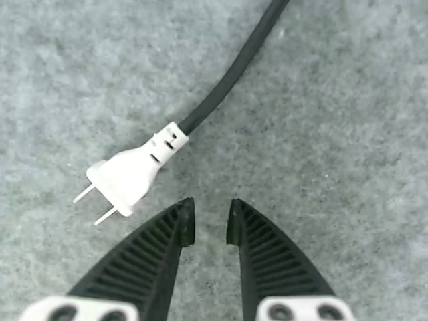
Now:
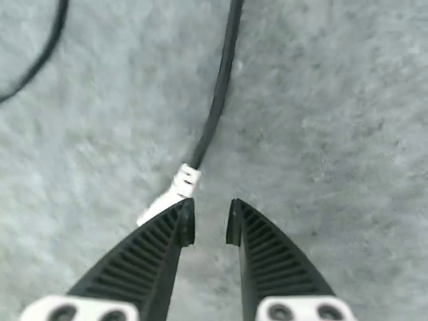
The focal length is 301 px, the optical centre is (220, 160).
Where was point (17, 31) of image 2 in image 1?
out of view
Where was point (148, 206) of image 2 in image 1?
[107, 158]
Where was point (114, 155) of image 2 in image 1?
[85, 80]
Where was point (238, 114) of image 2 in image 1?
[256, 90]
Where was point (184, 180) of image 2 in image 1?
[166, 142]
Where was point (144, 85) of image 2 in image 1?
[157, 8]
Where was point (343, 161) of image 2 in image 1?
[346, 184]
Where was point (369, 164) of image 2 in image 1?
[370, 196]
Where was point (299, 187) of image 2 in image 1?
[290, 196]
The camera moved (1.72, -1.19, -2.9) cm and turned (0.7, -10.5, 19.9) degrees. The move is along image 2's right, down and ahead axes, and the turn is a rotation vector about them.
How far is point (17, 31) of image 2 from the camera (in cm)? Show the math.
Match in image 1: out of view, so can't triangulate
Estimated depth ≈ 15.6 cm
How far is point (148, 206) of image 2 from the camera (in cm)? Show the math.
Match in image 1: (107, 158)
Lens distortion: small
With the camera's turn undone = (107, 158) rotated by (-0.7, 10.5, -19.9) degrees = (172, 189)
Shift in x = 172 - 148 = 24 px
Pixels from centre = 172 - 220 = -48 px
Depth = (focal length * move right - pixels from centre * move ahead) / shift = (301 * 1.72 - (-48) * (-2.9)) / 24 = (517.72 - 139.2) / 24 = 378.52 / 24 = 15.8 cm
